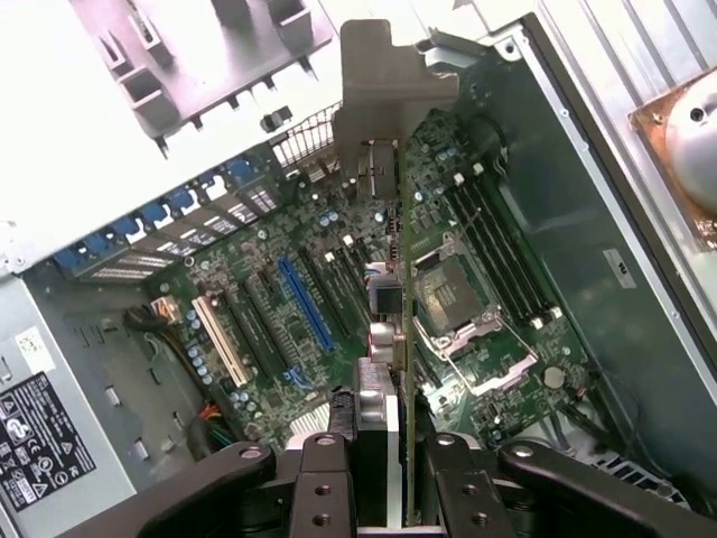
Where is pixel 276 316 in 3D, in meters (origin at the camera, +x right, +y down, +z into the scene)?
(-0.074, 0.039, 0.401)

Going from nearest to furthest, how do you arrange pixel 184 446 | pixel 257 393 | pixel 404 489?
pixel 404 489
pixel 184 446
pixel 257 393

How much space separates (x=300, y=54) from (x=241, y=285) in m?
0.231

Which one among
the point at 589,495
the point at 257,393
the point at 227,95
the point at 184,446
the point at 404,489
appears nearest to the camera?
the point at 589,495

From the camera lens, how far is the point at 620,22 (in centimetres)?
44.7

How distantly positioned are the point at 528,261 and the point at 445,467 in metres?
0.344

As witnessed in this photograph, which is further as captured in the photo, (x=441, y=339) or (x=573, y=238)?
(x=441, y=339)

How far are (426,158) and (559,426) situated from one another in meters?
0.282

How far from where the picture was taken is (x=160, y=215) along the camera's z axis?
11.20 inches

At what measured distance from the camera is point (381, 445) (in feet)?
0.378

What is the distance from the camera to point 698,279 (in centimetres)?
44.1

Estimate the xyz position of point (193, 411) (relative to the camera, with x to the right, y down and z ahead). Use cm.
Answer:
(-13.7, 11.5, 36.7)

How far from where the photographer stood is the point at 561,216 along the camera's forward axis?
329mm

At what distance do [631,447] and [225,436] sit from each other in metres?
0.361

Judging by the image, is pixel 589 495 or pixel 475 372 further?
pixel 475 372

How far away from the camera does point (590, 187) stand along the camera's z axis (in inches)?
10.58

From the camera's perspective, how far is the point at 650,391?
13.19 inches

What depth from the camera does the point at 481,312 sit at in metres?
0.404

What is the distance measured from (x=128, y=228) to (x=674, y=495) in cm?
44.0

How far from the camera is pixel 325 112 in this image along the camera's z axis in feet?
0.976

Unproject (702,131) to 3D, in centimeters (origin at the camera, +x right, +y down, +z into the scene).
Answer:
(32.0, -13.2, 40.4)

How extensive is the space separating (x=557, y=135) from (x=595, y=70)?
9.29 inches

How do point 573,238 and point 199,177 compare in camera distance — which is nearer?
point 199,177
